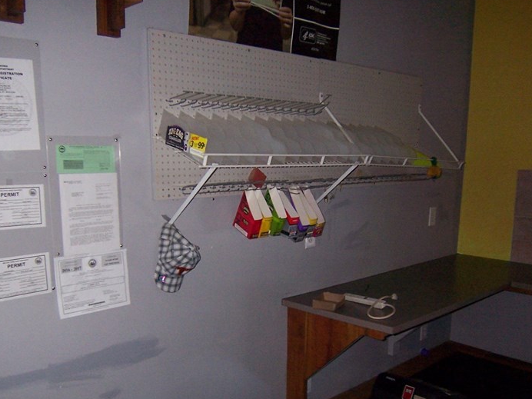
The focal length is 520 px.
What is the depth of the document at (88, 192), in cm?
186.9
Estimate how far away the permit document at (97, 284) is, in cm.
192.6
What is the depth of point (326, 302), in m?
2.421
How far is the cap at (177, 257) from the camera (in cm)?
202.9
